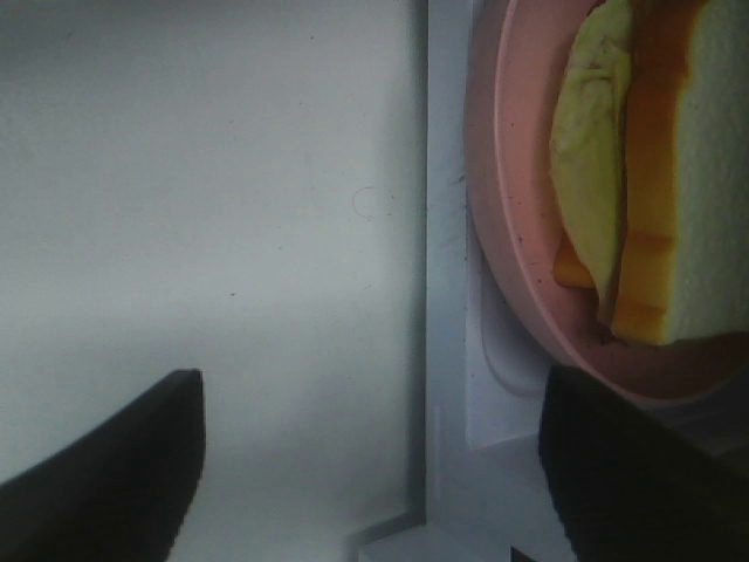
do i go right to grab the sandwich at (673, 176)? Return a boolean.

true

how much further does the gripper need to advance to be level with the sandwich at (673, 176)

0.109 m

